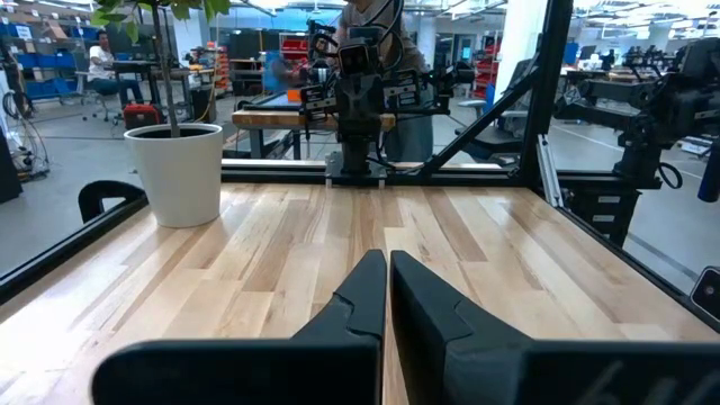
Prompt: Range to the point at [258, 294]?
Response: 409 millimeters

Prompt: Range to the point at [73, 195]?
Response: 3029 millimeters

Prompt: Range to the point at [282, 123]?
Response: 1787 millimeters

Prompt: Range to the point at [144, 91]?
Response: 5615 millimeters

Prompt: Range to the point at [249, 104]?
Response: 1985 millimeters

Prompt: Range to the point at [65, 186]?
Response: 3223 millimeters

